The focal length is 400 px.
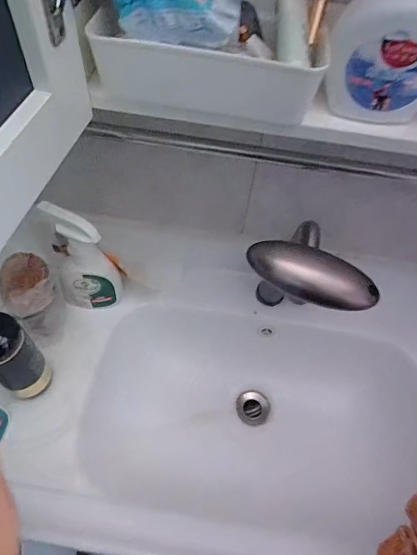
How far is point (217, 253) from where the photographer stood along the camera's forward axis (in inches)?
27.40

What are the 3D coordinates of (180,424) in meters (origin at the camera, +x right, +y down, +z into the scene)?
(-0.050, 0.265, 0.715)

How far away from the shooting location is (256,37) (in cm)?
35.9

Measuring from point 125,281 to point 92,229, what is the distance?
0.16 meters

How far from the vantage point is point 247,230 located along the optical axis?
0.67 metres

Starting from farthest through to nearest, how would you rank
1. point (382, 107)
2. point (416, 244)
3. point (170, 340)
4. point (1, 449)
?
1. point (170, 340)
2. point (416, 244)
3. point (1, 449)
4. point (382, 107)

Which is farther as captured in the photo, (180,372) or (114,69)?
(180,372)

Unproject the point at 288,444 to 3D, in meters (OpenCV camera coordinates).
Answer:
(0.142, 0.296, 0.703)

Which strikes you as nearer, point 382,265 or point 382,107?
point 382,107

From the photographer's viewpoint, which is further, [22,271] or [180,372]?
[180,372]

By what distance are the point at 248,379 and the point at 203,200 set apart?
13.32 inches

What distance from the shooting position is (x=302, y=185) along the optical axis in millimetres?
573

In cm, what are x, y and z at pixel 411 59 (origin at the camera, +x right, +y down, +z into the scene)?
(16.6, -17.8, 32.3)

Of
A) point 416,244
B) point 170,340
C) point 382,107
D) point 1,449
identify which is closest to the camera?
point 382,107

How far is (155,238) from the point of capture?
66.3 centimetres

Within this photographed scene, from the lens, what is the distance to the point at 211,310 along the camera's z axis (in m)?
0.73

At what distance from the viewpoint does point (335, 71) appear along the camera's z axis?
0.35 metres

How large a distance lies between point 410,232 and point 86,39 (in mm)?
543

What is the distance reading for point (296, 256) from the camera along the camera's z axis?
400 mm

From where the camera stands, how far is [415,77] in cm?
33.5

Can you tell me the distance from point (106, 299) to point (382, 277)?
48.0 centimetres

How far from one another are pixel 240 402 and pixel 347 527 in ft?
0.83

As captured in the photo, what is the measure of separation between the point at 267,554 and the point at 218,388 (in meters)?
0.27
